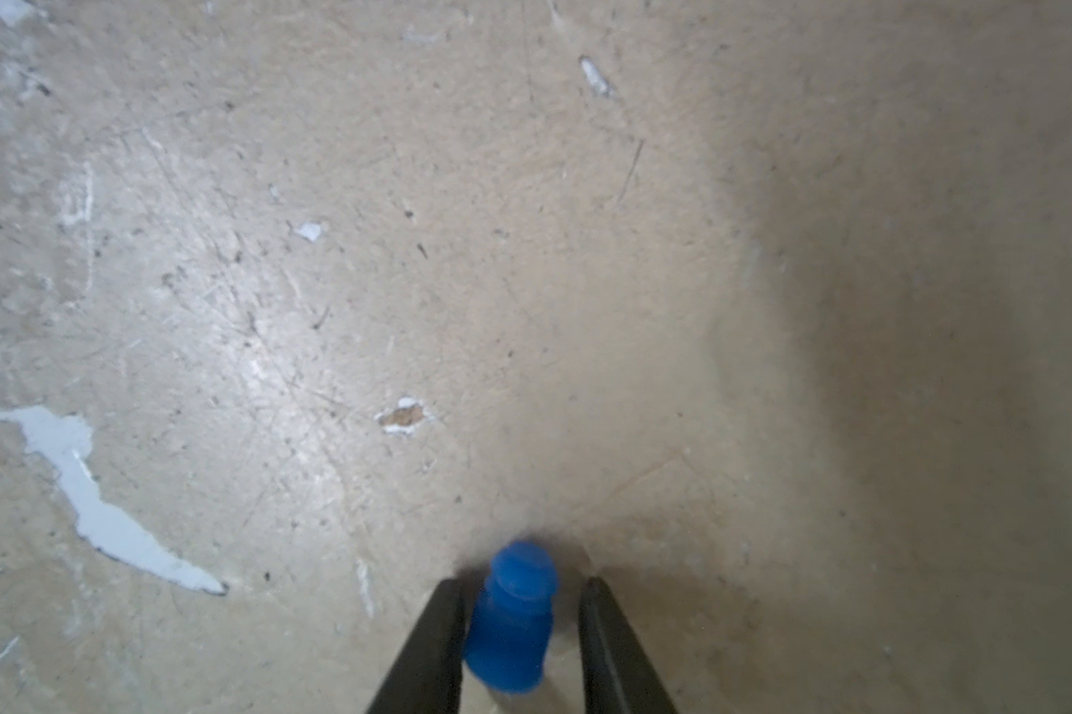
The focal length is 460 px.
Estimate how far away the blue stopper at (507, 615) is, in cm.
8.6
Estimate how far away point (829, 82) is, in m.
0.085
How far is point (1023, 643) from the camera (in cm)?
9.9
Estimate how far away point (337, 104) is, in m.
0.085
